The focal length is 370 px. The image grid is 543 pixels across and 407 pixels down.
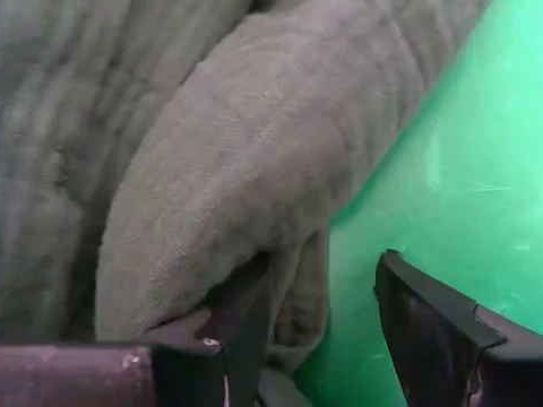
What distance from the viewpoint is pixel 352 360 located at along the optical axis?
110 mm

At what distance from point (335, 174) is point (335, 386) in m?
0.07

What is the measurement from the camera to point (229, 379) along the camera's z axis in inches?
2.48

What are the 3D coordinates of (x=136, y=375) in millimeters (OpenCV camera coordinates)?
(-13, 17, 36)

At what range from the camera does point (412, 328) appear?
0.08 m

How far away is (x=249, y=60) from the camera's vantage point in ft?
0.29

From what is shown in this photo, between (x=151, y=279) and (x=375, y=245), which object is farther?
(x=375, y=245)

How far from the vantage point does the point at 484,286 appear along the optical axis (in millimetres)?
102

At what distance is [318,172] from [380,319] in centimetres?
4.7

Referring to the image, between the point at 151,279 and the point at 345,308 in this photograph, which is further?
the point at 345,308

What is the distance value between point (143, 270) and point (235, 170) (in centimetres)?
2.8

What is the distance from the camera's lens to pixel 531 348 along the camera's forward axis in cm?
5.5

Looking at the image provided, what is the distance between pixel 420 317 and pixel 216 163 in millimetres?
53

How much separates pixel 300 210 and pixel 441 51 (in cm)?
6.0

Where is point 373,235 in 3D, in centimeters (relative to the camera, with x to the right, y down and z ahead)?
(3.1, 1.0, 11.1)

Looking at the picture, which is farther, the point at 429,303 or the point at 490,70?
the point at 490,70

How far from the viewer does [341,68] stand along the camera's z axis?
8.7 centimetres

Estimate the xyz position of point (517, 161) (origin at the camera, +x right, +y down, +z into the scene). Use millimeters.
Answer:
(70, -12, 102)

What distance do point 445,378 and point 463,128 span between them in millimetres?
73

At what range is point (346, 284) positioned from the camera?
112 millimetres

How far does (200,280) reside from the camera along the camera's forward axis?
0.07 metres
